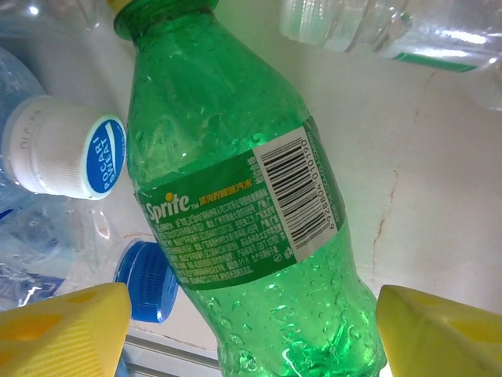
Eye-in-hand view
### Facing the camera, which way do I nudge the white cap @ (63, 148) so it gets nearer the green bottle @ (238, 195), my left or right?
Left

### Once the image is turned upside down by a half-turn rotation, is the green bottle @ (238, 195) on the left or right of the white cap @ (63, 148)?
Left

